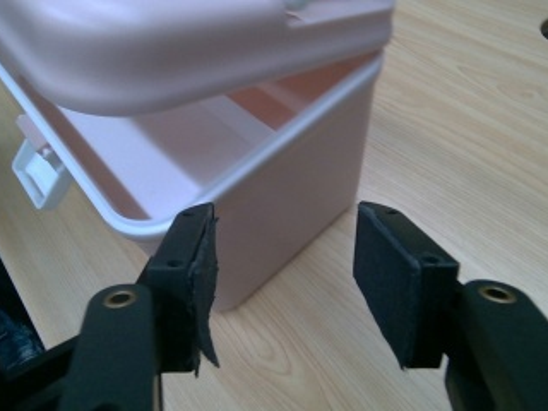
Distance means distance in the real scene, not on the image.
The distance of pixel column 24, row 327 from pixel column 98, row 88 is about 307 mm.
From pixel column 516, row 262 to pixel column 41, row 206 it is 294 mm.
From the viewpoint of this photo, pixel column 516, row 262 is 253 mm away.
